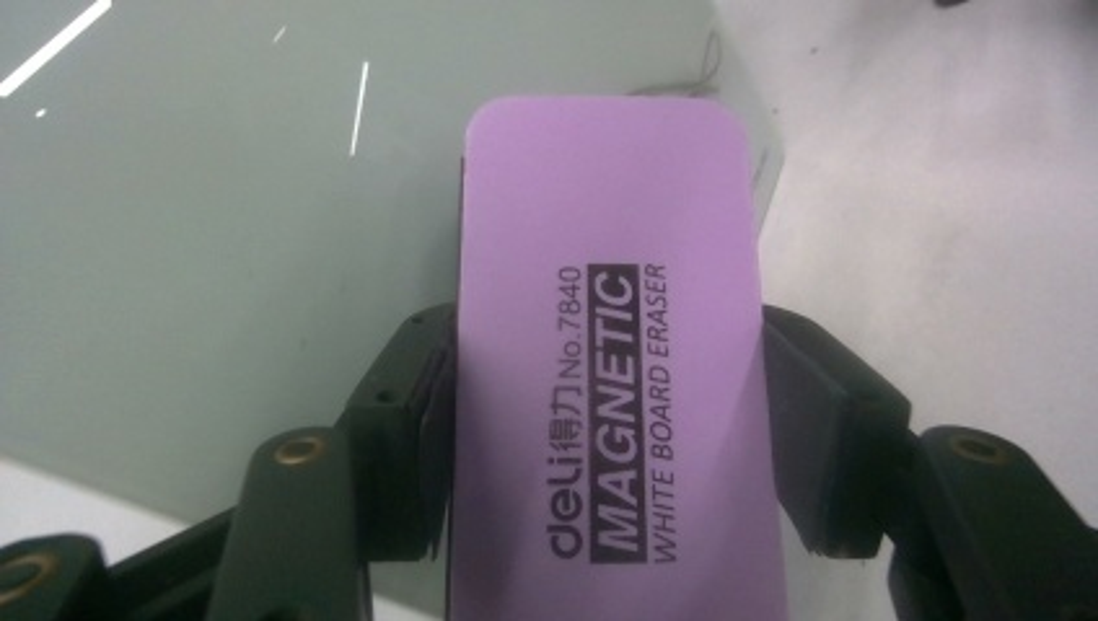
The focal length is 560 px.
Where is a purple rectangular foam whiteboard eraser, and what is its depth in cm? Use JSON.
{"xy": [615, 523], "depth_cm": 7.5}
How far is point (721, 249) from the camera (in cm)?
8.6
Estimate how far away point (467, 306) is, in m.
0.084
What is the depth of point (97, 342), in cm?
8.1
